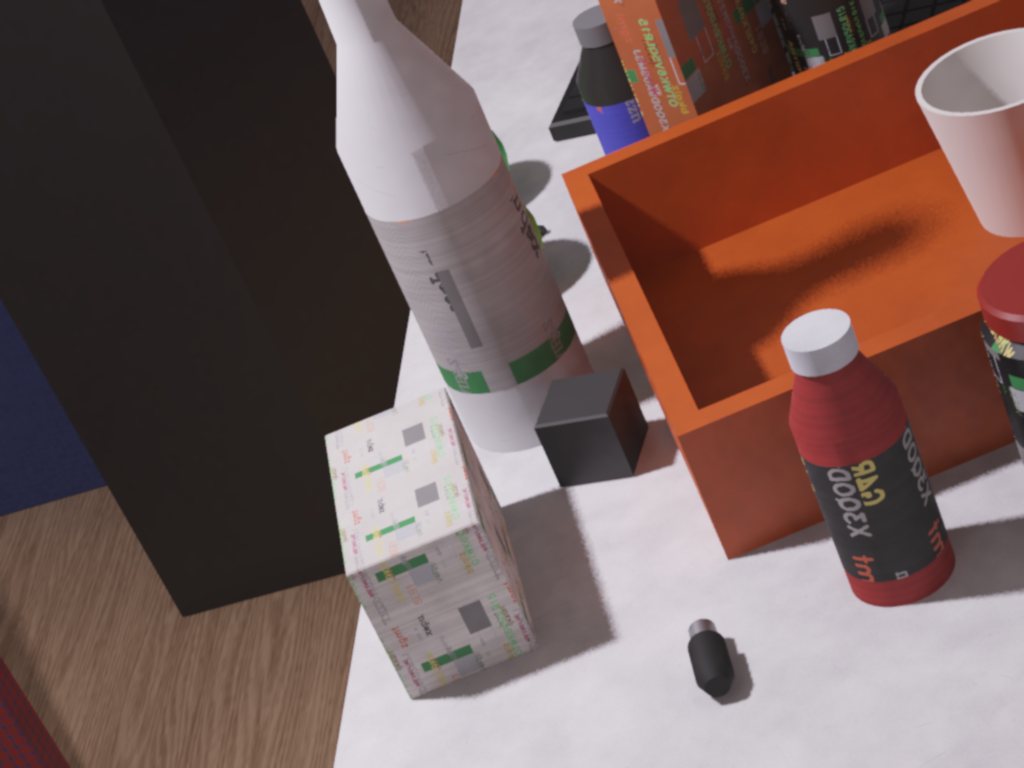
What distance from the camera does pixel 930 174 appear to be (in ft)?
4.341

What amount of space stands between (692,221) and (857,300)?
13.4 cm

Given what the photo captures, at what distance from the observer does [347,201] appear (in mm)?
3176

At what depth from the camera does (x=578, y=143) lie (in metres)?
1.526

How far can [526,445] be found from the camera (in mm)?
1247

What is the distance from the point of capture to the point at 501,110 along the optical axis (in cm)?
161.2

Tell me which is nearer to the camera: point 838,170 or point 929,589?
point 929,589

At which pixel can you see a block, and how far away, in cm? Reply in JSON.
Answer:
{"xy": [592, 428], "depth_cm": 117.7}

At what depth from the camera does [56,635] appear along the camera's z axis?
304.9cm

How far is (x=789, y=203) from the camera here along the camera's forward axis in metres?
1.344

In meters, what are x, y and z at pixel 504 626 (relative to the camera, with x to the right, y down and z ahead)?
(-0.004, 0.113, 1.094)

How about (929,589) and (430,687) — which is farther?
(430,687)

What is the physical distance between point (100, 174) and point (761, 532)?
165.5 centimetres

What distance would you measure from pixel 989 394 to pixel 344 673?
5.737ft

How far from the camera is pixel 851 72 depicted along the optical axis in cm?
131.1

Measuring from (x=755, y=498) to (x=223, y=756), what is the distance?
1714mm

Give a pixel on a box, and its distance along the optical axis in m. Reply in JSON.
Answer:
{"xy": [427, 544], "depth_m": 1.066}

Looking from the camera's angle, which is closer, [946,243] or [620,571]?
[620,571]

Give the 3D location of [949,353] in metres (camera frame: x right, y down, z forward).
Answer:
(0.200, -0.014, 1.070)
